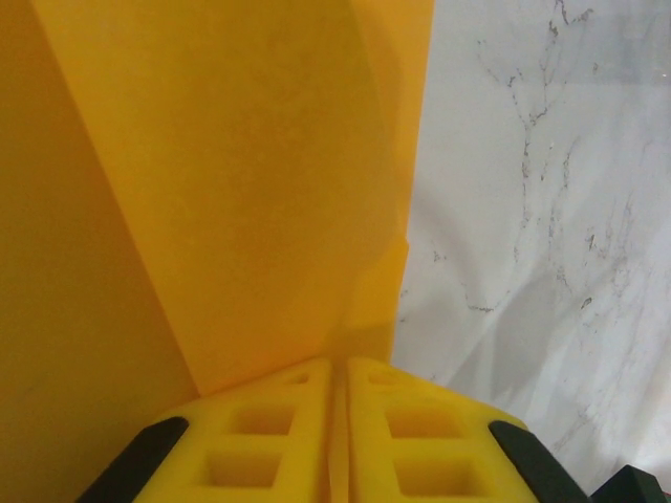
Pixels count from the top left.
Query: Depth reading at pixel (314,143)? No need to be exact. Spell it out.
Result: seven centimetres
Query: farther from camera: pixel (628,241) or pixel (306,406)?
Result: pixel (628,241)
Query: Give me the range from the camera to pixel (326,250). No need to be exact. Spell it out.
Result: eight centimetres
